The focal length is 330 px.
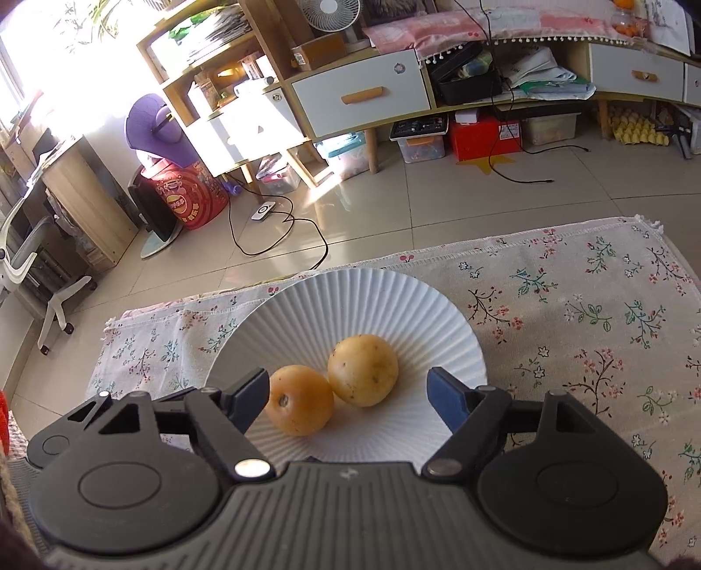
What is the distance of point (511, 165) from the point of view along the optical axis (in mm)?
846

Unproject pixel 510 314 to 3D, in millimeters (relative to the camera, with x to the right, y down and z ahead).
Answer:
(129, 13, 236)

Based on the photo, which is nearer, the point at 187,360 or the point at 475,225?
the point at 187,360

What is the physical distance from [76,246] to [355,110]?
5.348 feet

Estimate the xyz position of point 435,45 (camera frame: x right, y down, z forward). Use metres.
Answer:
(0.231, -0.661, 0.644)

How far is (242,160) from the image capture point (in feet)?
3.255

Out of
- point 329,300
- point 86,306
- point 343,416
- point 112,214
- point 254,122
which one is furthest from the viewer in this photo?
point 112,214

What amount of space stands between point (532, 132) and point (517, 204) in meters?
0.327

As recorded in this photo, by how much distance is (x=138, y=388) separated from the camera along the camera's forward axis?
32.9 cm

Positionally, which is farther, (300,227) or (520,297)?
(300,227)

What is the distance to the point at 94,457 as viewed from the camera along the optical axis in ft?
0.154

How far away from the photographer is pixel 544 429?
63 mm

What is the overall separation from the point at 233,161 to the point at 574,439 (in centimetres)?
114.8

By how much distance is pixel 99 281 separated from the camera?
1423 mm

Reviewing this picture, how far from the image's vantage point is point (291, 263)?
899mm

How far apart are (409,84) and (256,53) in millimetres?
515

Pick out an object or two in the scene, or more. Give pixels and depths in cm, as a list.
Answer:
- plate [394,298]: 24.8 cm
- yellow fruit [364,371]: 20.4 cm
- floral tablecloth [592,316]: 20.7 cm
- orange fruit [300,406]: 20.4 cm

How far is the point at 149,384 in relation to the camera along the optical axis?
327 millimetres
